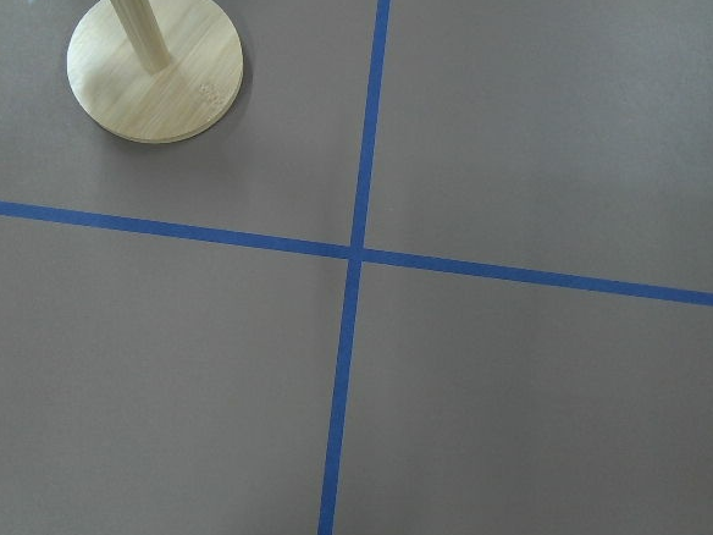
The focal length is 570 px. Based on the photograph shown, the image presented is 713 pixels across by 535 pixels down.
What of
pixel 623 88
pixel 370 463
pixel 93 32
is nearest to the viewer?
pixel 370 463

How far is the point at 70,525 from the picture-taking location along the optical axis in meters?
0.368

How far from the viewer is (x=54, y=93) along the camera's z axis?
423 mm

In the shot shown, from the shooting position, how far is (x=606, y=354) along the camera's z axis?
1.395ft

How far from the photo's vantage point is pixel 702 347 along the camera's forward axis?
1.422ft

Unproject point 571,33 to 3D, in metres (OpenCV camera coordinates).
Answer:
(0.178, -0.194, 0.475)

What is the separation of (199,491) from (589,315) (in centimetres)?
30.7

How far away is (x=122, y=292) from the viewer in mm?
400

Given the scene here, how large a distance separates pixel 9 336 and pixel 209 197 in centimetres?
16.8

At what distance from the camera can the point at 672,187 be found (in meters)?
0.457

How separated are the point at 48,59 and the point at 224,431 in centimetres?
30.9

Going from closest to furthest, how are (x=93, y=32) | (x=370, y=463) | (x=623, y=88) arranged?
(x=370, y=463) < (x=93, y=32) < (x=623, y=88)

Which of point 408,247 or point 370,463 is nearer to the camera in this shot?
point 370,463

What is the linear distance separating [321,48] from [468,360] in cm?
26.7

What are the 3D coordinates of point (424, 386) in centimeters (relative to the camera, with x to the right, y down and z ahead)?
(4.9, 8.6, 40.8)

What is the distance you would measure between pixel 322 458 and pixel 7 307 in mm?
243

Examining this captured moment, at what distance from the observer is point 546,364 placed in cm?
41.9

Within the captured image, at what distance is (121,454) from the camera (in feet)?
1.245

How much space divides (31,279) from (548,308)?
375mm

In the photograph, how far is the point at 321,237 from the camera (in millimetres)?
422

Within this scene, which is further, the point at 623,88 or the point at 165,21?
the point at 623,88

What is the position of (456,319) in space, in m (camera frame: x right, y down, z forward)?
(0.073, 0.038, 0.420)

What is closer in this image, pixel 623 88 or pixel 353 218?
pixel 353 218
